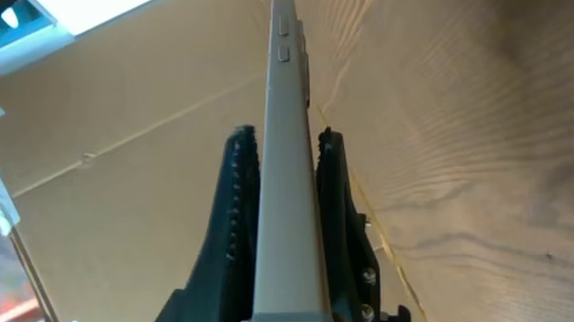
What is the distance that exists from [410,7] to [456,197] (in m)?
0.18

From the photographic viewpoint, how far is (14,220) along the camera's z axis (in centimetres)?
73.5

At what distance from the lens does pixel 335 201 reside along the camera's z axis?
12.7 centimetres

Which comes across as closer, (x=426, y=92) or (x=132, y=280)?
(x=426, y=92)

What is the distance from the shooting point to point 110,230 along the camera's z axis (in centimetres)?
73.5

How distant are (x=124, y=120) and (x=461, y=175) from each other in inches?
22.79

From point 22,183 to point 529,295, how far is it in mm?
758

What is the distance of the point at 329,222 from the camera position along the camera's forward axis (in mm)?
126

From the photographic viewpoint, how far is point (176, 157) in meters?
0.76

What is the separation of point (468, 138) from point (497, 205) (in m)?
0.06

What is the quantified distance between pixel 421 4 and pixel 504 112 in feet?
0.33

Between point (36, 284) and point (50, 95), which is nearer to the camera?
point (36, 284)

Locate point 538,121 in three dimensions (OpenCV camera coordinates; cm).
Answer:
(15.0, -2.3, 26.9)

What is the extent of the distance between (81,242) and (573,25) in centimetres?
73.0

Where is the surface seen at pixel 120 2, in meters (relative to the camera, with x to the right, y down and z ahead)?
(-0.287, -0.272, 0.780)

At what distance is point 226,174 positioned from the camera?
0.433ft

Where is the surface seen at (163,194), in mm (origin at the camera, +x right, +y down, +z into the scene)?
(-209, 57, 747)

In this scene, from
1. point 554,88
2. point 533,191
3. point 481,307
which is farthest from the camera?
point 481,307

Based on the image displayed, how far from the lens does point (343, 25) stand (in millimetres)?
508

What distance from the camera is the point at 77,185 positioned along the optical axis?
748 millimetres

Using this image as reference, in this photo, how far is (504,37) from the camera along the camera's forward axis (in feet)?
0.87

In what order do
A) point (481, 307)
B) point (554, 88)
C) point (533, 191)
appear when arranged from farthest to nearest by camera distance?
1. point (481, 307)
2. point (533, 191)
3. point (554, 88)

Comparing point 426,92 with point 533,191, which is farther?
point 426,92
